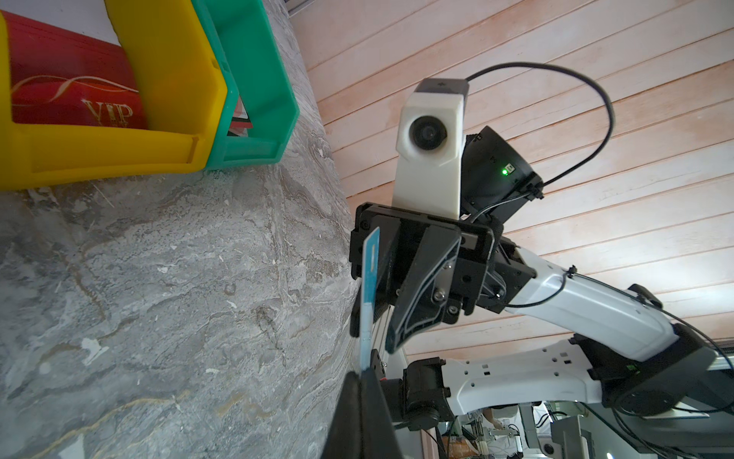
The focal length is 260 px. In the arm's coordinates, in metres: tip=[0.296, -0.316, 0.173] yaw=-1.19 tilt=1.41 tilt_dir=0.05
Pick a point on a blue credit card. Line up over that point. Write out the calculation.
Blue credit card: at (371, 247)
Spot straight below the gripper: (98, 424)
Offset right in the picture ≈ -0.028 m (as if seen from straight overhead; perspective puts the point's pixel right of the landing spot)
Offset up in the picture ≈ 0.033 m
Picture right, in the arm's axes = (cos(yaw), sin(yaw)) = (cos(-1.19), sin(-1.19)) = (0.372, -0.928)
Picture up, in the arm's axes = (-sin(yaw), cos(yaw)) = (0.928, 0.372)
Move = offset right × picture right + offset up × picture up = -0.028 × (0.372, -0.928) + 0.033 × (0.928, 0.372) = (0.020, 0.038) m
Goal = tip + move = (0.296, -0.316) + (0.020, 0.038) = (0.316, -0.278) m
Length of the move = √(0.020² + 0.038²) = 0.043 m
Lined up to begin with (within 0.02 m)? 0.043 ≥ 0.02, so no
